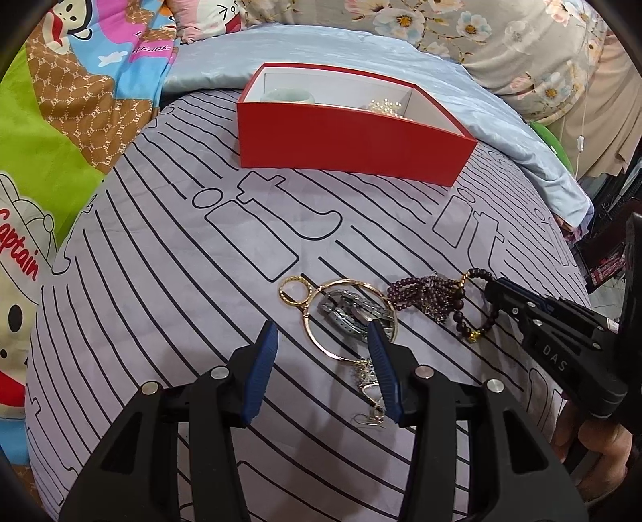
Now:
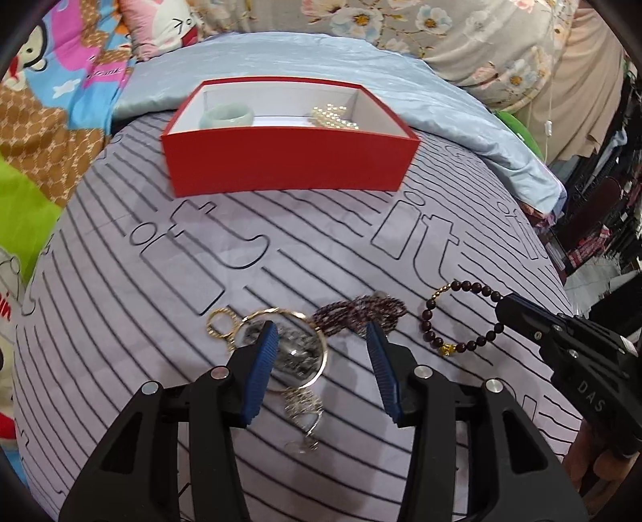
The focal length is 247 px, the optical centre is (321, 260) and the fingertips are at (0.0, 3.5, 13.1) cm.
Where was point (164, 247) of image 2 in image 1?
[232, 213]
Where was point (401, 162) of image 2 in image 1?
[458, 159]
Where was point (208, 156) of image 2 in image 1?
[284, 130]
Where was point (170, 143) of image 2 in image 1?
[244, 111]
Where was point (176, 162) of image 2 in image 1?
[248, 131]
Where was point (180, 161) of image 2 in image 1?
[252, 131]
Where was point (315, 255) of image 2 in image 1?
[385, 235]
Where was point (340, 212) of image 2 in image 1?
[404, 198]
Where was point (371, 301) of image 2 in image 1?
[438, 280]
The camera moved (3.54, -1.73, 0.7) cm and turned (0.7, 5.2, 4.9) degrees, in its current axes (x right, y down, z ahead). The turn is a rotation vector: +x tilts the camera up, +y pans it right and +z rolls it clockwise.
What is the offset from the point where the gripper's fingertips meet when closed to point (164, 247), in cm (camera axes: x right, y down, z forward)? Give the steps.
Match in image 1: (232, 213)
Lens distortion: too large to triangulate
Estimated depth ≈ 16.5 cm
Right of the camera ≈ -12.3 cm
Down from the camera ≈ -1.0 cm
From the fingertips = (right, down, depth) - fingertips = (-12.3, -1.0, 16.5) - (0.0, 3.5, 13.1) = (-12.3, -4.5, 3.4) cm
If I closed now, would that point be between the fingertips? no
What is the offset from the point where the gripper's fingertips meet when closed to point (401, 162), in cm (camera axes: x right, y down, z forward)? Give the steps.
Match in image 1: (458, 159)
Lens distortion: too large to triangulate
Estimated depth ≈ 21.7 cm
Right of the camera ≈ 7.7 cm
Down from the camera ≈ -9.5 cm
From the fingertips = (right, down, depth) - fingertips = (7.7, -9.5, 21.7) - (0.0, 3.5, 13.1) = (7.7, -13.0, 8.6) cm
If I closed now, would that point be between the fingertips? no
